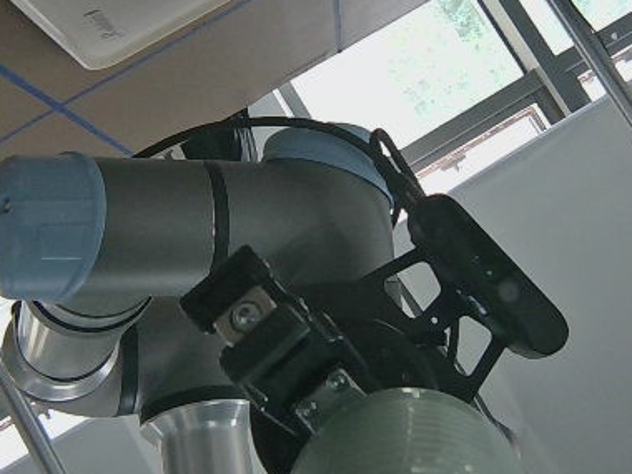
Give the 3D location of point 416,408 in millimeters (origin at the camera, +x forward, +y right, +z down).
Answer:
(217, 28, 48)

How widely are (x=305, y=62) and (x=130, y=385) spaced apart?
0.796m

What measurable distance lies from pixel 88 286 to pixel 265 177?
0.111 m

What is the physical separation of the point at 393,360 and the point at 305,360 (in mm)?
81

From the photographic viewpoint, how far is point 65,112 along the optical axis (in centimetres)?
100.7

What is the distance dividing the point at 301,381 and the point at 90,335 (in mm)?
282

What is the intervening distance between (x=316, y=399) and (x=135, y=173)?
20.0 cm

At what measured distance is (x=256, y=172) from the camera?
0.441 m

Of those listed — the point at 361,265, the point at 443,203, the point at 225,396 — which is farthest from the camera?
the point at 225,396

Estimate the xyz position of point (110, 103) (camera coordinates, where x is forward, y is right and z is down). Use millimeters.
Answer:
(1057, -277, -181)

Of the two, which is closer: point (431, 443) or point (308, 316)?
point (431, 443)

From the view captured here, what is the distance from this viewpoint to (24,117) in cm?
96.2

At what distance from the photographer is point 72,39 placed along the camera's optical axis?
2.740 feet

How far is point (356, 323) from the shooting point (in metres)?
0.347

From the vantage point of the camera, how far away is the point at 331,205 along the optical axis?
0.438 m

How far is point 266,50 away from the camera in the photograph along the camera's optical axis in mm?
1176

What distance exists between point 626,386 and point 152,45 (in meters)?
1.932

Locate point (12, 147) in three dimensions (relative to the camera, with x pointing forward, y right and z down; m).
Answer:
(1.020, -0.392, -0.117)

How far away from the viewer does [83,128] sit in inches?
42.78

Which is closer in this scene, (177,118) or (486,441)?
(486,441)

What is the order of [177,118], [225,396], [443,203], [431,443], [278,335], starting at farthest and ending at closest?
[177,118], [225,396], [443,203], [278,335], [431,443]

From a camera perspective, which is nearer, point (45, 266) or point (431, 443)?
point (431, 443)

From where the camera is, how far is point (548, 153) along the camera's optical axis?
2418mm
